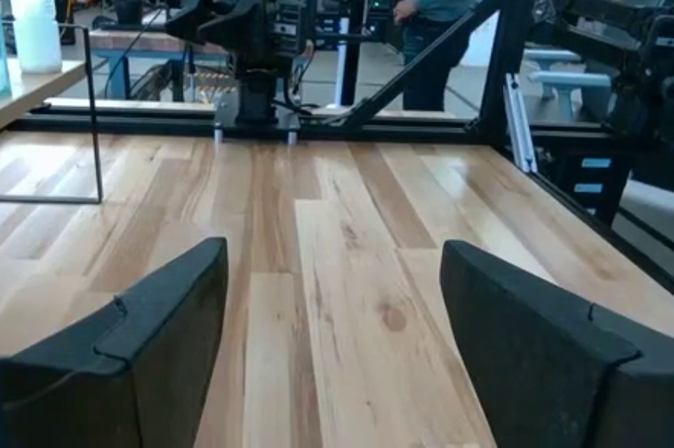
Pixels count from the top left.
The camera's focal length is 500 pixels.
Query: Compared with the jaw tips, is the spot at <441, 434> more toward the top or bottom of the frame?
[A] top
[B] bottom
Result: [B] bottom
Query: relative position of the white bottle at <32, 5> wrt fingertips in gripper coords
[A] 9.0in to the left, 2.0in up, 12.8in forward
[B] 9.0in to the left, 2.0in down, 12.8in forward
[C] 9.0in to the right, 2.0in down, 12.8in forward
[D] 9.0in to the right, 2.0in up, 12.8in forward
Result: [A] 9.0in to the left, 2.0in up, 12.8in forward
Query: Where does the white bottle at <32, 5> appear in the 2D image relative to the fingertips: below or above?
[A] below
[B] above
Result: [B] above
